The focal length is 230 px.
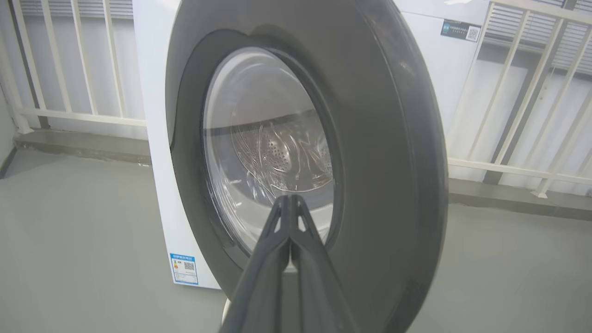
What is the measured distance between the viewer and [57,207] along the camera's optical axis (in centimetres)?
84.7

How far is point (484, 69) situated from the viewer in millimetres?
1163

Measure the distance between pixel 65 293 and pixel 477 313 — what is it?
3.726ft

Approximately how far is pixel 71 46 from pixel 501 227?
7.631ft

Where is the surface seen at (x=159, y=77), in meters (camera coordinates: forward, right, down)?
(0.409, -0.248, -0.152)

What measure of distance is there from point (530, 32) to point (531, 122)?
19.10 inches

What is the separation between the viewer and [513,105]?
1.223m

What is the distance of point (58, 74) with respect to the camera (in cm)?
113.1

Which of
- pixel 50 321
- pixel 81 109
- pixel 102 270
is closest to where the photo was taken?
pixel 50 321

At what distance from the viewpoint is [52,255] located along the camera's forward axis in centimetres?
65.4

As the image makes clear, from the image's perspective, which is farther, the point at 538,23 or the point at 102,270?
the point at 538,23

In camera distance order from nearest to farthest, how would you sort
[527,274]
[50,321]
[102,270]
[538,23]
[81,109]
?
1. [50,321]
2. [102,270]
3. [527,274]
4. [538,23]
5. [81,109]

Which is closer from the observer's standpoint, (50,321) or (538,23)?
(50,321)

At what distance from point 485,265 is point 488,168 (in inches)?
29.21

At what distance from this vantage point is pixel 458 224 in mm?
1082

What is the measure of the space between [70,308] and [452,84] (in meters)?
0.970

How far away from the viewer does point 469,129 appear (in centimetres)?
129.0

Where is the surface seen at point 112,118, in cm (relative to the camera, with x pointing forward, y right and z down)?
(123.7, -101.9, -24.2)

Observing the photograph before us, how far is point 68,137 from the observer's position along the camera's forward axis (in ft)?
4.271

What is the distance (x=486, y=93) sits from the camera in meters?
1.210

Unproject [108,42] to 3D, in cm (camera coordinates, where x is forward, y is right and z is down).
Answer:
(106.9, -91.3, -58.0)

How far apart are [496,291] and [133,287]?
1.106 metres
